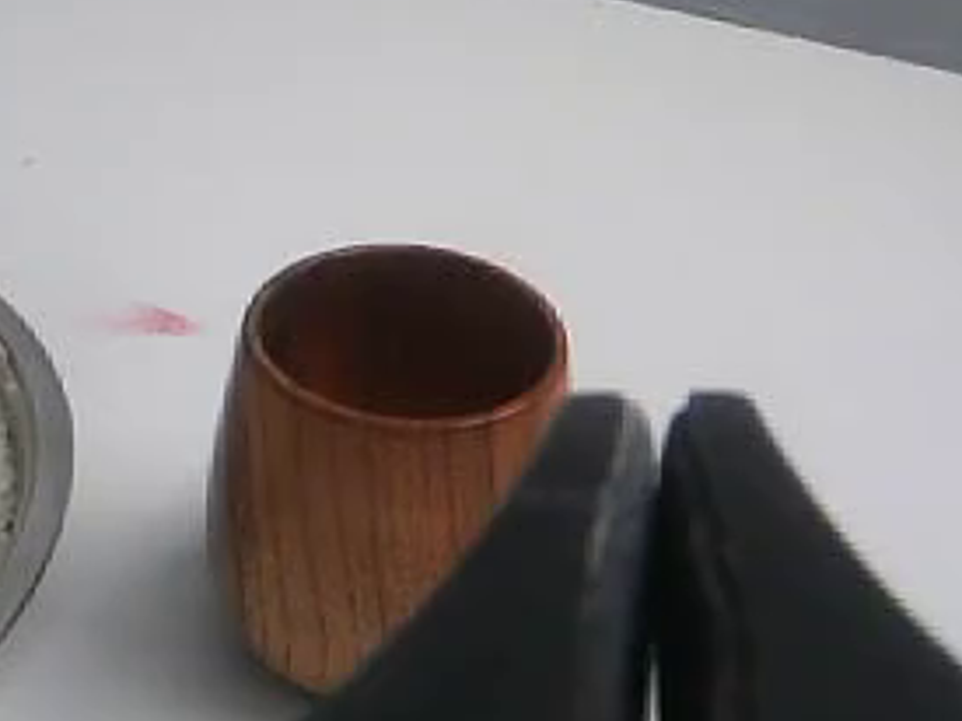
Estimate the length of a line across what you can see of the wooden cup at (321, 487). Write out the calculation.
Physical size ≈ 8.8 cm
Edges: (239, 614), (472, 256)
Apparent size = √((472 - 239)² + (614 - 256)²) = 427 px
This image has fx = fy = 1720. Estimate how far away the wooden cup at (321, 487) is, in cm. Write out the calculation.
Distance from the camera = focal length · physical size / apparent size = 1720 · 8.8 / 427 = 35.4 cm
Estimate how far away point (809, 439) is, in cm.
47.9
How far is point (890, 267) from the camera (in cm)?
57.1
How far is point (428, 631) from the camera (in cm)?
8.5
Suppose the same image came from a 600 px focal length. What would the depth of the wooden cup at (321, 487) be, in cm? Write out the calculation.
Distance from the camera = focal length · physical size / apparent size = 600 · 8.8 / 427 = 12.4 cm
